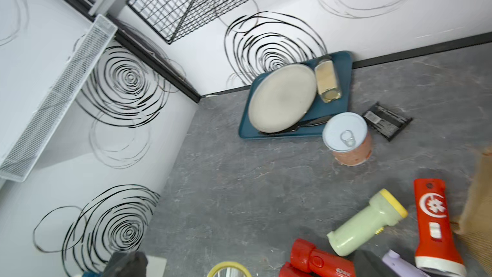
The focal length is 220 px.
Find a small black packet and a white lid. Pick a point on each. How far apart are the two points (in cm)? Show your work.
Small black packet: at (383, 119), depth ≈ 40.6 cm
White lid: at (344, 133), depth ≈ 38.8 cm
Difference in the image plane ≈ 8.5 cm
Depth difference = 40.6 - 38.8 = 1.8 cm
Total distance = sqrt(difference in the image plane^2 + depth difference^2) = sqrt(8.5^2 + 1.8^2) = 8.7 cm
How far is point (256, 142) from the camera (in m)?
0.595
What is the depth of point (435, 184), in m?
0.306
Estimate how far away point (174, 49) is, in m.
0.759
